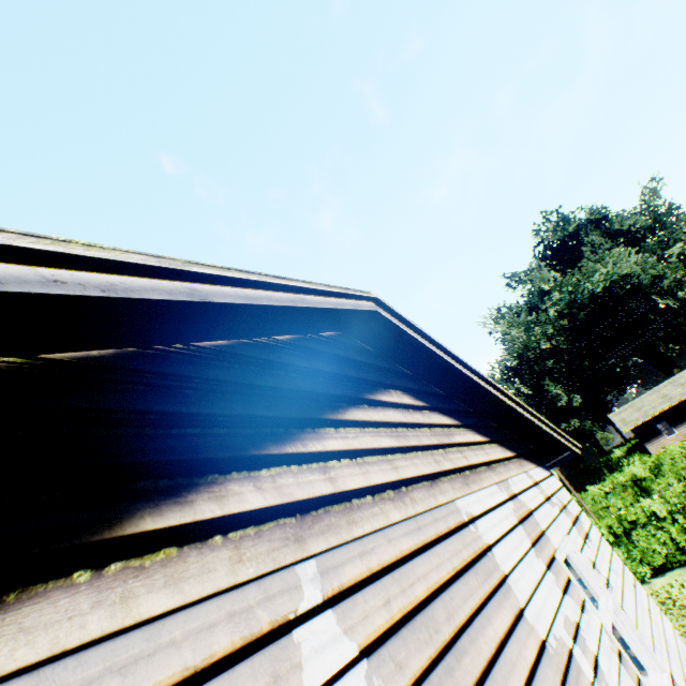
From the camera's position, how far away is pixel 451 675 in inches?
76.0

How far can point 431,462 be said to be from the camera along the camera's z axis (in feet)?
11.5

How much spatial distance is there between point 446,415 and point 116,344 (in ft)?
13.5

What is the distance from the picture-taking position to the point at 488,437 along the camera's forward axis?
5445 mm

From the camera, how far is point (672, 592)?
34.9 ft

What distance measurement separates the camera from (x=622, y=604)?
15.0 ft

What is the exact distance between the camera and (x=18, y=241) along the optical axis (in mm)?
1146

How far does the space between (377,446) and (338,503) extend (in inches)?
34.4

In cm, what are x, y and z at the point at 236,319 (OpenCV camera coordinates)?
(-75, -16, 241)

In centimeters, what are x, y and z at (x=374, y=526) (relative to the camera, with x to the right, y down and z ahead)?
(21, 124, 231)

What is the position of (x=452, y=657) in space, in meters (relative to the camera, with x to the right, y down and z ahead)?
(0.65, 1.85, 2.02)

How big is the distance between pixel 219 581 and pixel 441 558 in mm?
1792

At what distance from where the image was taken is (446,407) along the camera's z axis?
5023mm

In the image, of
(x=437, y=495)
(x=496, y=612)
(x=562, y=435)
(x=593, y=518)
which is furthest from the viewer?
(x=593, y=518)

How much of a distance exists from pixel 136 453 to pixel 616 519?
57.0ft

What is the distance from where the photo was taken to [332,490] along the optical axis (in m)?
2.27

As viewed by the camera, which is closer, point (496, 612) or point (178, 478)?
point (178, 478)

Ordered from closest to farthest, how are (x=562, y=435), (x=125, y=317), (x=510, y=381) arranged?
1. (x=125, y=317)
2. (x=562, y=435)
3. (x=510, y=381)

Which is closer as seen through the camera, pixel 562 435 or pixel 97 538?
pixel 97 538

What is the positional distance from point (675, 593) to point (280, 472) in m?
15.1

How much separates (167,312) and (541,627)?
3774 mm

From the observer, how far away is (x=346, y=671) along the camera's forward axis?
1.55 m
